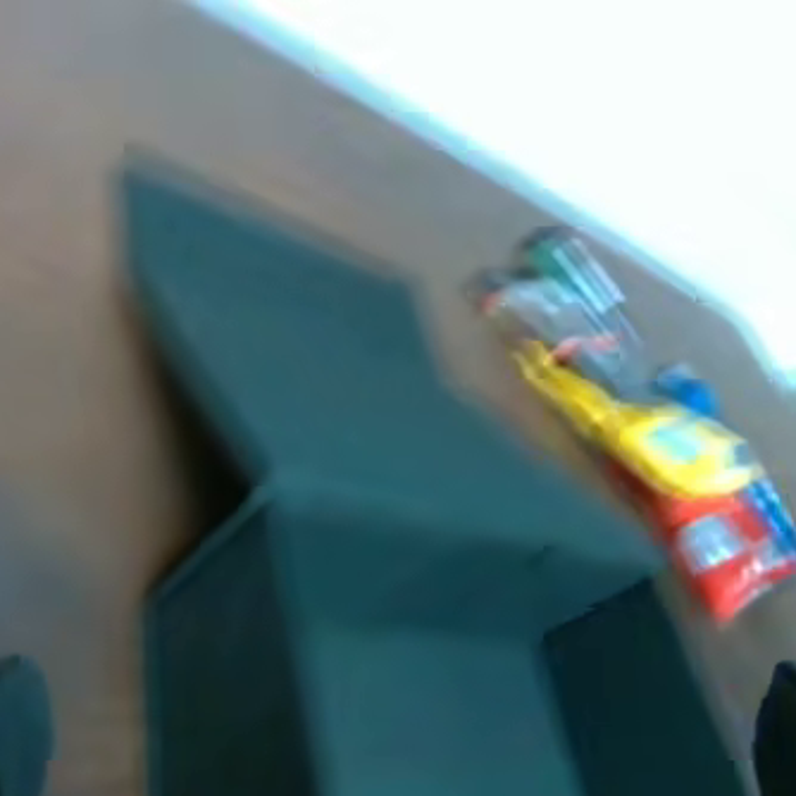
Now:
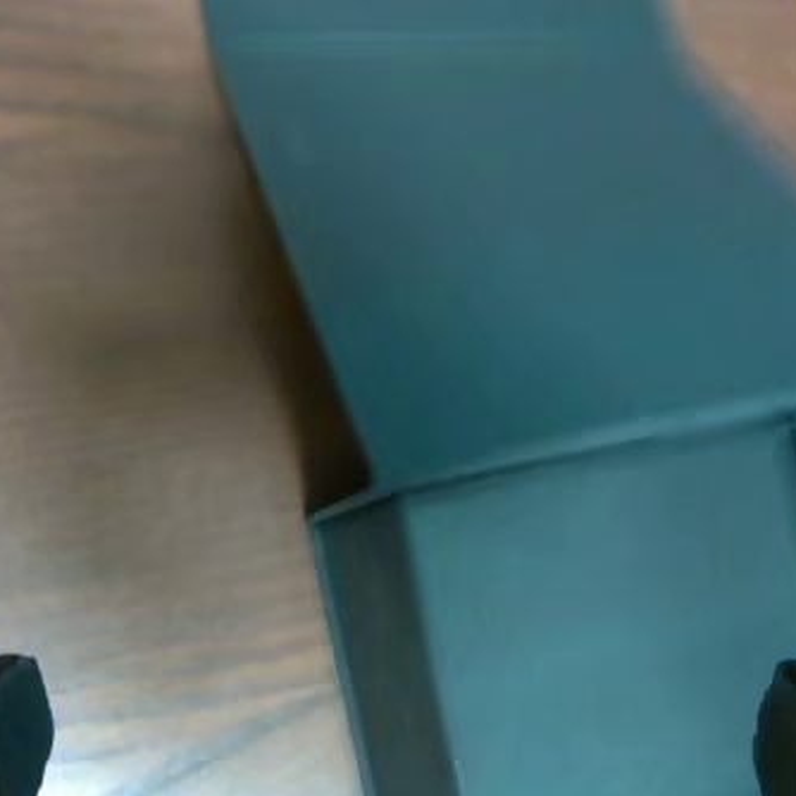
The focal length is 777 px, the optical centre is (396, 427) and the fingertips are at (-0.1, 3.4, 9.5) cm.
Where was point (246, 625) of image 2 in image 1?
[66, 694]
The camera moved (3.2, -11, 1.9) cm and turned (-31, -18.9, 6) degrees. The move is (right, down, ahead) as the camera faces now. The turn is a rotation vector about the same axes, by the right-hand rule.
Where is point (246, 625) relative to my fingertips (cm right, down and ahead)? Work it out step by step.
In image 1: (66, 694)
Lens distortion: small
Without the rotation = (66, 694) rotated by (31, 18.9, -6) degrees = (357, 272)
Disparity in y = 272 - 625 = -353 px
Pixels from centre = 272 - 427 = -155 px
Depth = (focal length × move down - pixels from centre × move ahead) / disparity = (777 × (-11) - (-155) × 1.9) / (-353) = (-8547 - (-294.5)) / (-353) = -8252.5 / (-353) = 23.4 cm
Right of the camera = (x - centre x) × depth / focal length = (246 - 396) × 23.4 / 777 = -4.5 cm
Down from the camera = (y - centre y) × depth / focal length = (625 - 427) × 23.4 / 777 = 6.0 cm
From the fingertips = (right, down, depth) - fingertips = (-4.5, 6.0, 23.4) - (-0.1, 3.4, 9.5) = (-4.4, 2.6, 13.9) cm
Between the fingers? no
